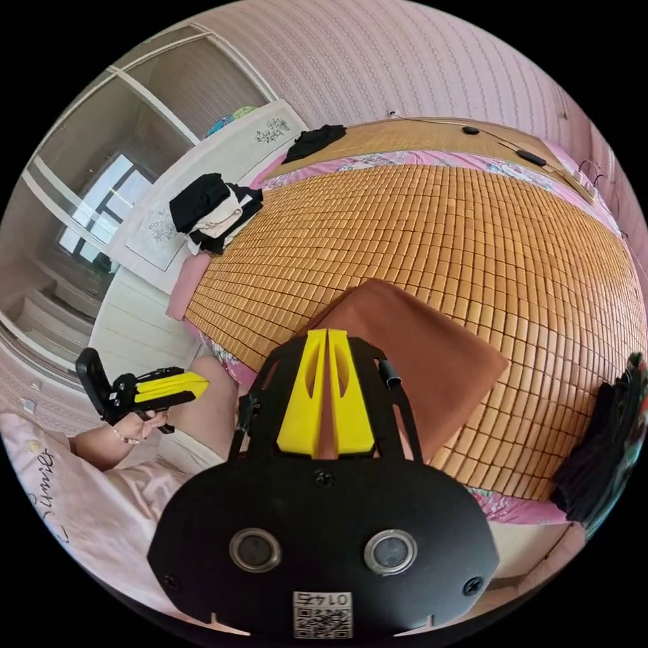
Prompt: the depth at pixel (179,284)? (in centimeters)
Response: Looks like 89.4cm.

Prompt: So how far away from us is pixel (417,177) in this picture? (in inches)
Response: I'd estimate 19.7in.

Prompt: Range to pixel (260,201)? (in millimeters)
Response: I'd say 826mm.

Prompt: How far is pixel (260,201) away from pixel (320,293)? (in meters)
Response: Around 0.751m, point to point.

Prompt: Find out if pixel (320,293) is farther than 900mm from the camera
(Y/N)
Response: N

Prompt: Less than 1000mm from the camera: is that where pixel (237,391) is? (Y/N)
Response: Y

